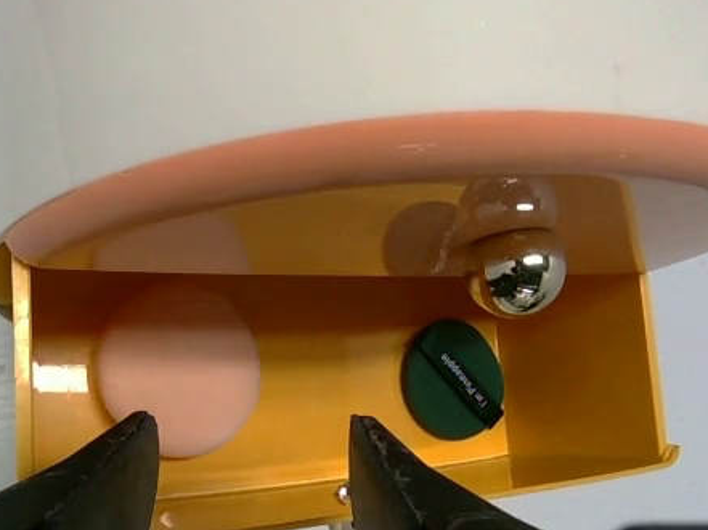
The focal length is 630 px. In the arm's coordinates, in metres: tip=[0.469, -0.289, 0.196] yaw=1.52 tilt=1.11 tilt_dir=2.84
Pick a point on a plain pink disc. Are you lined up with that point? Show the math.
Plain pink disc: at (177, 355)
Going straight down, the gripper lands at: (166, 438)
Error right in the image ≈ 0.003 m
Error up in the image ≈ 0.028 m
Image right, in the arm's axes = (cos(yaw), sin(yaw)) = (cos(1.52), sin(1.52)) = (0.051, 0.999)
Image up, in the arm's axes = (-sin(yaw), cos(yaw)) = (-0.999, 0.051)
Move = error right · image right + error up · image up = 0.003 · (0.051, 0.999) + 0.028 · (-0.999, 0.051) = (-0.028, 0.004) m
Goal = tip + move = (0.469, -0.289) + (-0.028, 0.004) = (0.441, -0.285) m
Length of the move = √((-0.028)² + 0.004²) = 0.028 m
Lined up (within 0.02 m)? 0.028 ≥ 0.02, so no
